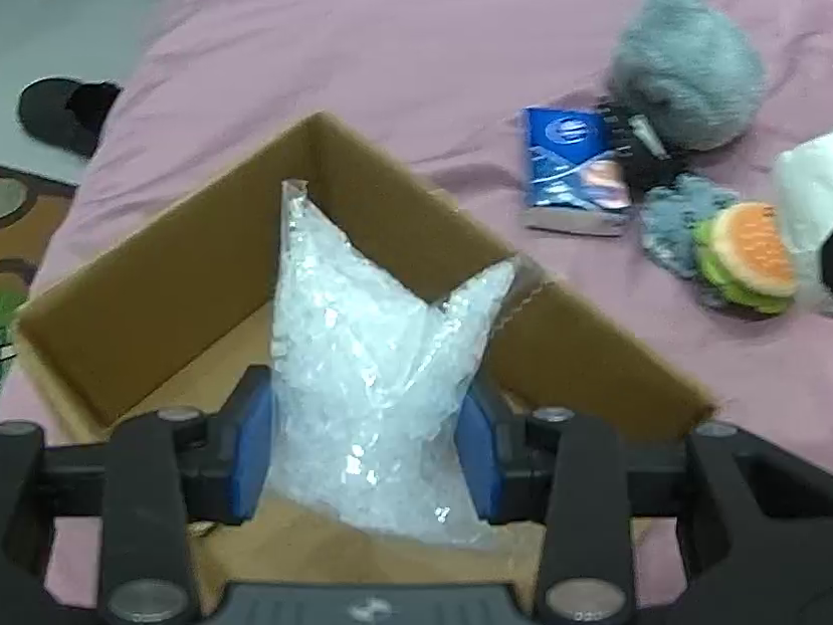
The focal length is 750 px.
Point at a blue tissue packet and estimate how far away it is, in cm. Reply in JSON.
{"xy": [576, 180], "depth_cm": 37.8}
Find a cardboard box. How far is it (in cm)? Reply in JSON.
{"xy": [168, 316], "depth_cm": 31.2}
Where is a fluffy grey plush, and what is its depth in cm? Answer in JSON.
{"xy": [687, 66], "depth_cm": 36.4}
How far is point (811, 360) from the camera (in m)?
0.32
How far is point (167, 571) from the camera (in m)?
0.06
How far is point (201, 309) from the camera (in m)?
0.33
